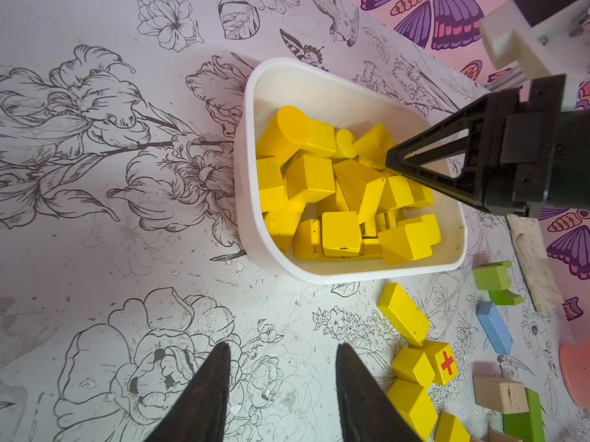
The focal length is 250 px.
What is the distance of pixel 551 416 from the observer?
1.325ft

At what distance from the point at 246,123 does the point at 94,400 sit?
0.579 feet

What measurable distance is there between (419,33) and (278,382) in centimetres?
61.1

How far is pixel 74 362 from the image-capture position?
0.449ft

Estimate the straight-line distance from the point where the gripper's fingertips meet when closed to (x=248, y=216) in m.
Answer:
0.08

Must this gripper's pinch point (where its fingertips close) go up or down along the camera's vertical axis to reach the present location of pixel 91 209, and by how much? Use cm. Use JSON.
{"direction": "up", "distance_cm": 5.6}

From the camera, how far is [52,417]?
12.8cm

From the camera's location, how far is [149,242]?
170 millimetres

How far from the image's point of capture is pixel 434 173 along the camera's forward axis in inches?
7.43

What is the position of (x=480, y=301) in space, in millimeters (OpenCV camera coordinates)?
(273, 112, 379)

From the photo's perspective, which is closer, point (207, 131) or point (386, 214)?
point (207, 131)

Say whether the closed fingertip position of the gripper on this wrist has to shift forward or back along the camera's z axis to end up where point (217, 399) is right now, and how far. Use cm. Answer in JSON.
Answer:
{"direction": "back", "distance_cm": 1.8}

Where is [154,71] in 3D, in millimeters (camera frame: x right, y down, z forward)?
(-118, -118, 201)

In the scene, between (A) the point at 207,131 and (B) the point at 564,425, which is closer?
(A) the point at 207,131

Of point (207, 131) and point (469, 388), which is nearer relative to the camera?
point (207, 131)

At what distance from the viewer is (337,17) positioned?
36.6 centimetres

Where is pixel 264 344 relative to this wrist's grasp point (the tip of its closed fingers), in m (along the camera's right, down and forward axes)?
(-0.020, 0.042, 0.100)

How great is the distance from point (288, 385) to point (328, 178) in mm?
159

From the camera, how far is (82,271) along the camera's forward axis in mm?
148

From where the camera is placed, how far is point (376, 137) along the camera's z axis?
243mm

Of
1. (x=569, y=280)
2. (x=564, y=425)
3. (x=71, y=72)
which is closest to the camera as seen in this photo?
(x=71, y=72)

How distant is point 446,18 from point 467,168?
48.7 centimetres

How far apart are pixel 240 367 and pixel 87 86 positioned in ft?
0.73

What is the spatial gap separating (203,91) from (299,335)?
220mm

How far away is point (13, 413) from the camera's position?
12.1cm

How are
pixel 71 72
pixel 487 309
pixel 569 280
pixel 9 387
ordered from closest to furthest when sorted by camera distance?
1. pixel 9 387
2. pixel 71 72
3. pixel 487 309
4. pixel 569 280

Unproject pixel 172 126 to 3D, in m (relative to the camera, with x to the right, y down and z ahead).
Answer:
(-0.101, -0.072, 0.198)
